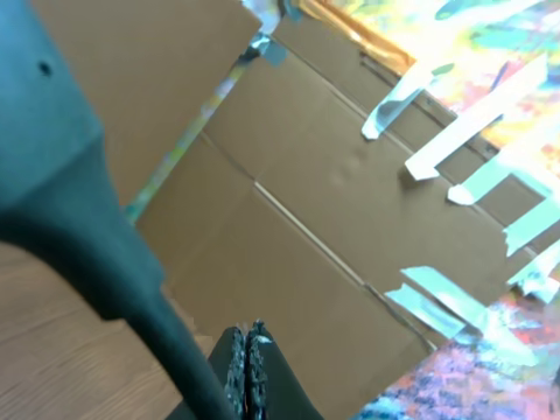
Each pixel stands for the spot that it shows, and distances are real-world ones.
[request] Checking: how far is the spot at (320, 267) from the spot at (510, 329)?
[reply] Roughly 17.2 inches in a straight line.
[request] Camera distance of the spot at (138, 176)?
[reply] Depth: 39.4 inches.
[request] Now find how far the spot at (326, 281) is from the spot at (267, 88).
[reply] ~20.5 inches
[request] I'd like the distance from the camera to the spot at (137, 373).
[reply] 32.6 inches or so.
[request] How distant is the spot at (138, 176) from the spot at (137, 373)?
[reply] My estimate is 19.5 inches.
[request] How far is the spot at (267, 88) from me, looking through this camera?
[reply] The depth is 38.7 inches.
[request] depth from camera for the spot at (326, 281)
[reply] Depth: 38.6 inches.
[request] What depth would a depth sensor at the camera report for the spot at (510, 329)?
[reply] Approximately 34.3 inches.
